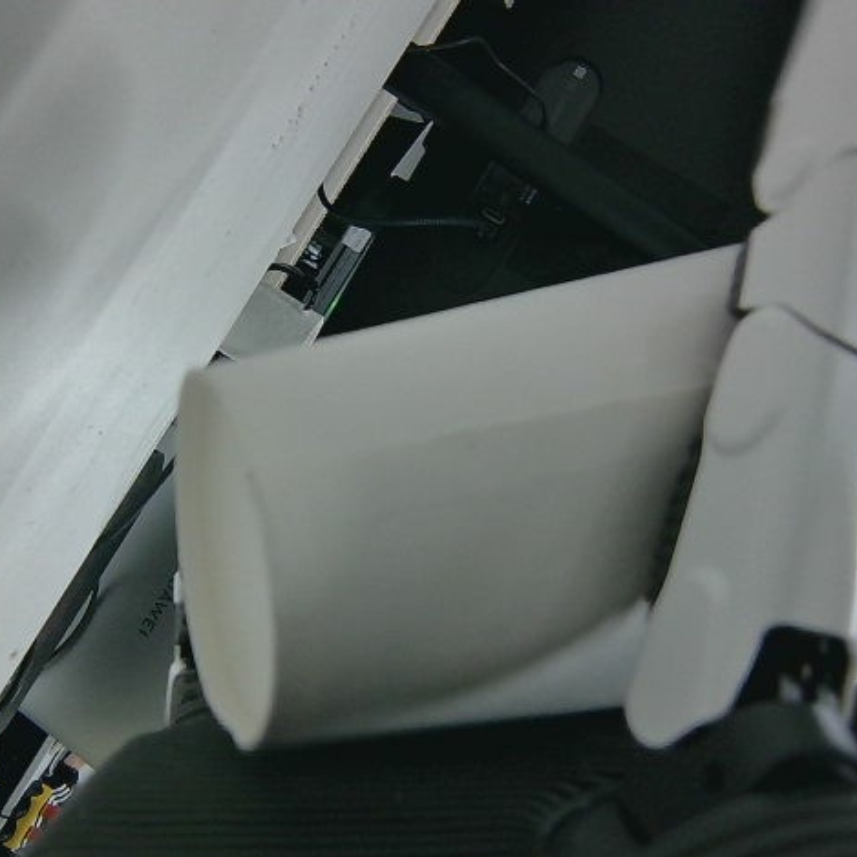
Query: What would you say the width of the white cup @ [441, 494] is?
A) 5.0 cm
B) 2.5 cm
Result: A) 5.0 cm
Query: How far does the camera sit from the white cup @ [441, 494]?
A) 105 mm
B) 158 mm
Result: A) 105 mm
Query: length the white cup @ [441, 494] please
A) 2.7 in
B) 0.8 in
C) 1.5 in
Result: A) 2.7 in
